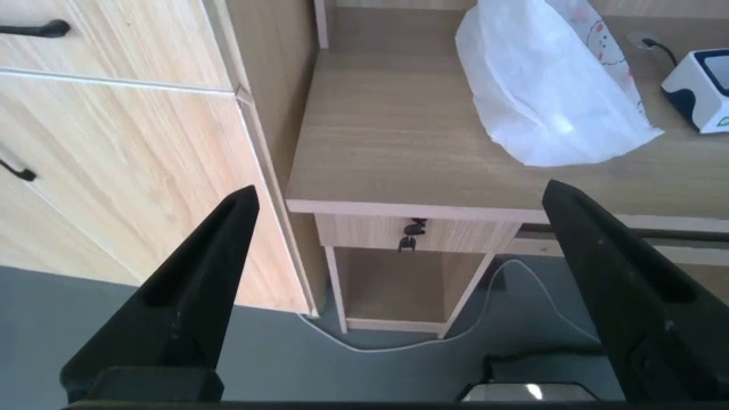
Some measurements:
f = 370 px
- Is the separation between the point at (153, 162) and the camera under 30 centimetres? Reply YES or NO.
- NO
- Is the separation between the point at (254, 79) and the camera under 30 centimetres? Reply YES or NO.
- NO
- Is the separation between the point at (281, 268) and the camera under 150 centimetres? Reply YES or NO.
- YES
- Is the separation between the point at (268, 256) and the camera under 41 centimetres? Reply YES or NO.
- NO
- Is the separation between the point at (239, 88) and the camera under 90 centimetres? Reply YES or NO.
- YES
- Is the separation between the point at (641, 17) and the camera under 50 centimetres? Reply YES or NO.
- NO
